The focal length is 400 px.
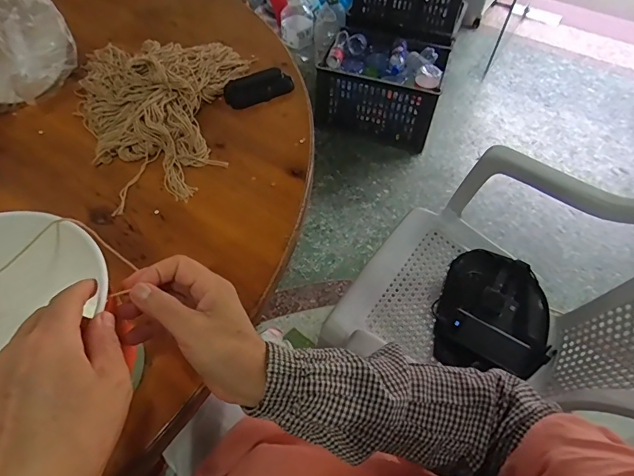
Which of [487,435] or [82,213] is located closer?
[487,435]

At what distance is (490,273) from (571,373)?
24.0 centimetres

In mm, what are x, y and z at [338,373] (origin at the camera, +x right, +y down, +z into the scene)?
(17, 105, 306)

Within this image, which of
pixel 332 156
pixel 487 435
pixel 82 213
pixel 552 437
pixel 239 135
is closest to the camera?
pixel 552 437

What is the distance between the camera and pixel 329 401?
0.981ft

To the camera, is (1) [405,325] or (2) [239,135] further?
(1) [405,325]

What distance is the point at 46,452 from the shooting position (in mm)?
185

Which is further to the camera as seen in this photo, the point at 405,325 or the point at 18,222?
the point at 405,325

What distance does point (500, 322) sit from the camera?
0.787 m

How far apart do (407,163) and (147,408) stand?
1445 mm

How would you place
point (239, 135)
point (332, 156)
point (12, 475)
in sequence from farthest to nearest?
point (332, 156)
point (239, 135)
point (12, 475)

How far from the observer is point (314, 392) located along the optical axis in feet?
0.962

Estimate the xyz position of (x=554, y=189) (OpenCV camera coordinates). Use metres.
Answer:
(0.448, -0.091, 0.753)

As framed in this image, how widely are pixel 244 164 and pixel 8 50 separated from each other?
0.333 meters

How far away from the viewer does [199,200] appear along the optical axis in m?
0.495

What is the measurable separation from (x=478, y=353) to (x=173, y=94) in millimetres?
695

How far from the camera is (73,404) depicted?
19.6 centimetres

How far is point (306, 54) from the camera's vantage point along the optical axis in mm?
1953

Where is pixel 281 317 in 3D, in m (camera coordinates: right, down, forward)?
(-0.110, 0.244, 1.227)

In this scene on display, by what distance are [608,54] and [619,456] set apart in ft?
8.031

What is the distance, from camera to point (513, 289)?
840 millimetres

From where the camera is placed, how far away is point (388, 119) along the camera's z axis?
1590 millimetres

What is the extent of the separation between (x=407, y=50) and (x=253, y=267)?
142.5cm
